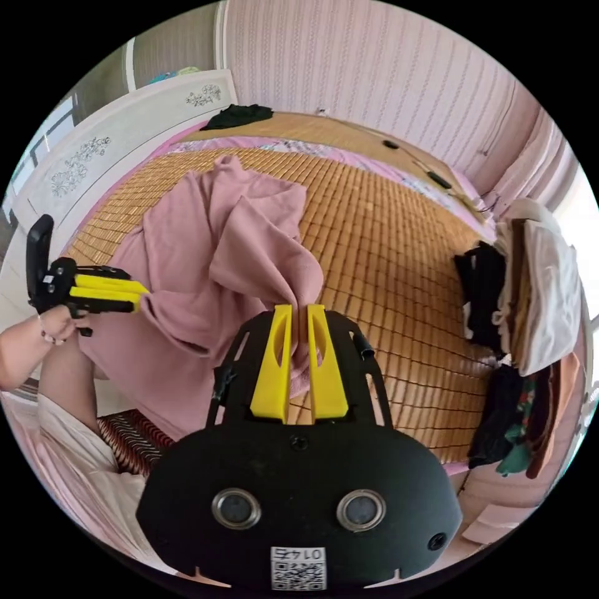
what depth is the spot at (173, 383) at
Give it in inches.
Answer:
8.8
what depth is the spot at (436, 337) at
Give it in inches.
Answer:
12.1
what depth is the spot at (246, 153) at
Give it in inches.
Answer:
20.7
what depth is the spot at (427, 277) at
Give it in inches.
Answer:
14.3
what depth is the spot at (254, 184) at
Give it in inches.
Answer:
16.0
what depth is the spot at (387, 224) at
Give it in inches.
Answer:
16.3
